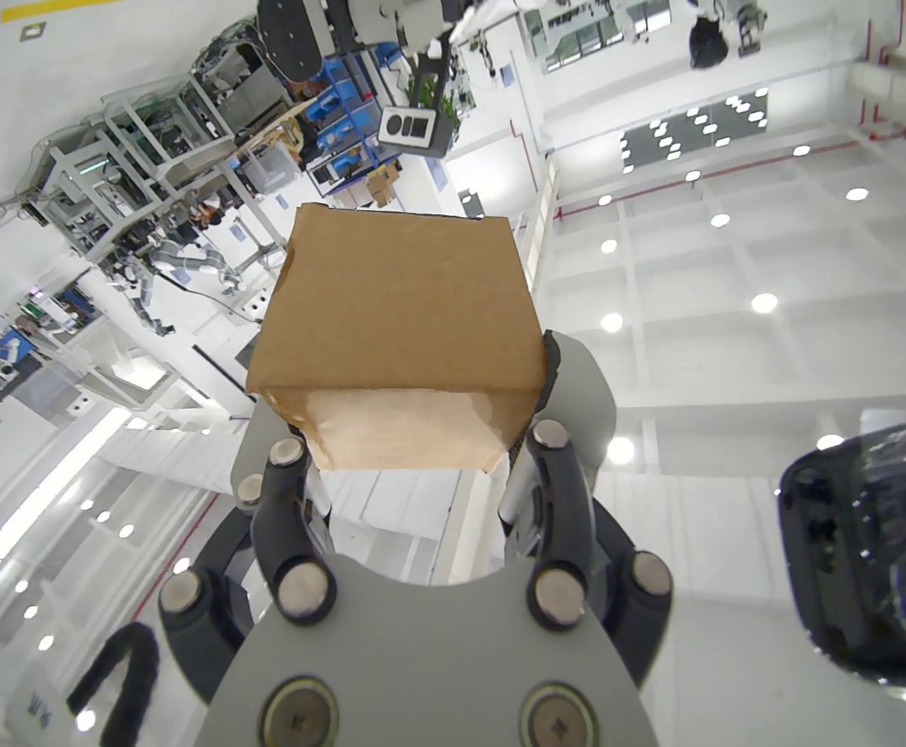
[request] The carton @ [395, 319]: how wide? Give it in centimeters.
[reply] Approximately 8.0 cm.
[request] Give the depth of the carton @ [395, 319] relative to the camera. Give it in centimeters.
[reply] Approximately 9.9 cm.
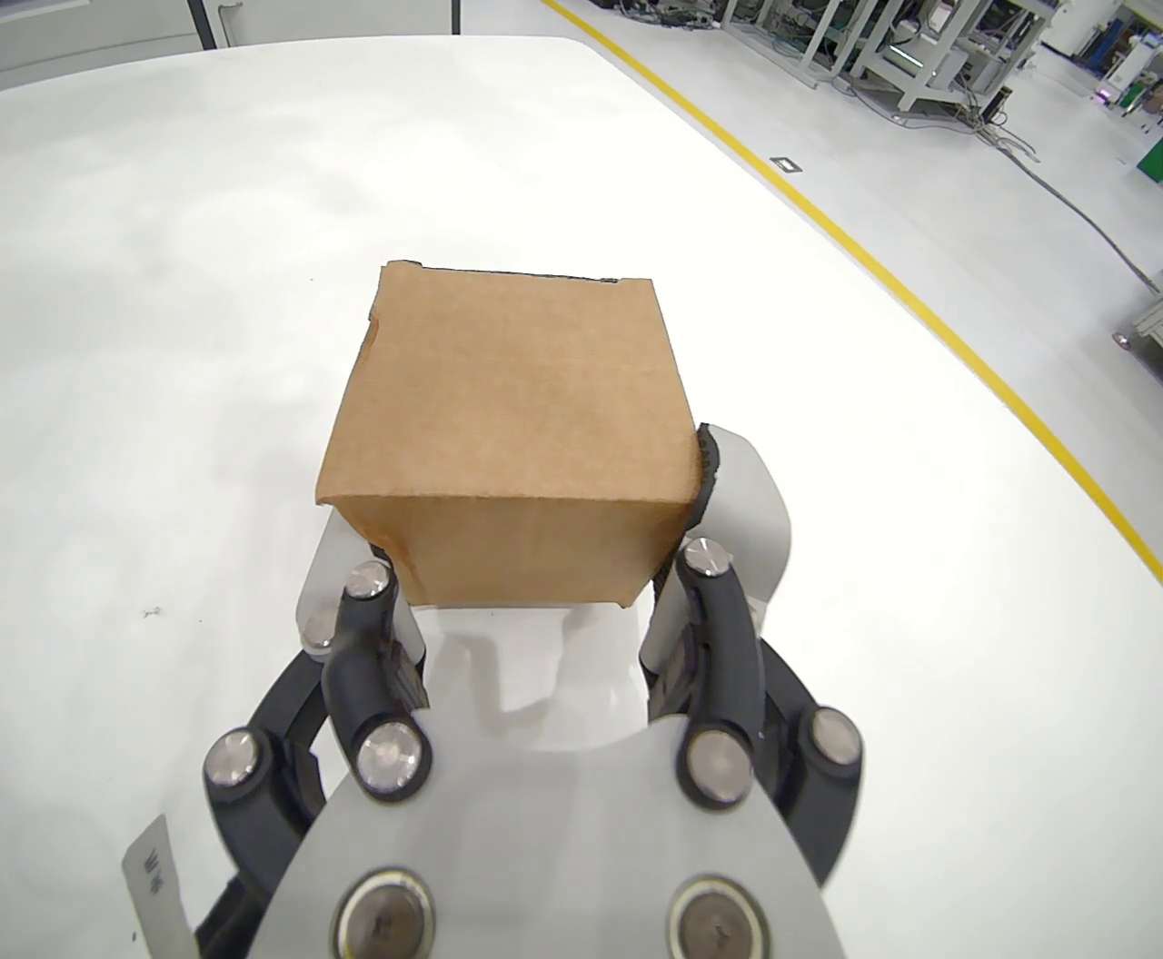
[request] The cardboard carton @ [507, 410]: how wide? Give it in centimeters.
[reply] Approximately 8.0 cm.
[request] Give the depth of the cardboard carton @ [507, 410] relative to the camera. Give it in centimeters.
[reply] Approximately 10.0 cm.
